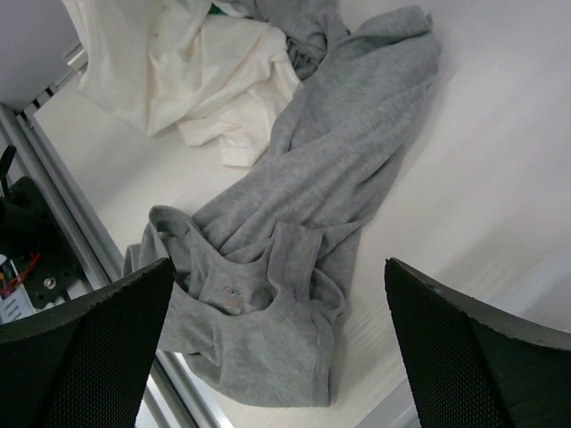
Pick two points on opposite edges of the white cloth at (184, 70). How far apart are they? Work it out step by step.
Actual size ≈ 22.6 cm
Endpoints: (76, 29), (283, 108)
Size in the image = sqrt((283 - 76)^2 + (108 - 29)^2) = 222 px
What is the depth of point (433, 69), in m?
0.354
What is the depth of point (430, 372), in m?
0.104
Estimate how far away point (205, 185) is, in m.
0.415
